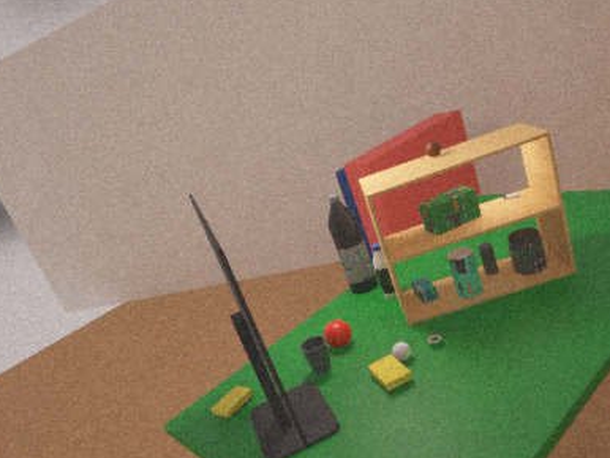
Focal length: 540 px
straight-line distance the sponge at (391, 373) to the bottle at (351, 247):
0.52 meters
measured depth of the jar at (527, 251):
1.36 meters
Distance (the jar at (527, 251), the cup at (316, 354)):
0.59 meters
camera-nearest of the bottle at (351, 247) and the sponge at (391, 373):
the sponge
